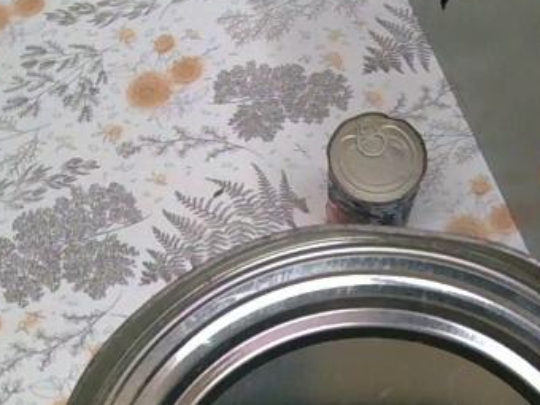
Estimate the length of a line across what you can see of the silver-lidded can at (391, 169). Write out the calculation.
True size: about 7.2 cm
Edges: (327, 169), (426, 169)
Size in pixels = 426 - 327 = 99 px
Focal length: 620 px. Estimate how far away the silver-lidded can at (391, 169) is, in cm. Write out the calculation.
Distance = focal length * true size / size in pixels = 620 * 7.2 / 99 = 45.1 cm
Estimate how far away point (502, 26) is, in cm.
47.8
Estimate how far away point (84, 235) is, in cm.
53.2
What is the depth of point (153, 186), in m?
0.55
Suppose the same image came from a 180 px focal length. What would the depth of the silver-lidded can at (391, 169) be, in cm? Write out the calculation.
Distance = focal length * true size / size in pixels = 180 * 7.2 / 99 = 13.1 cm
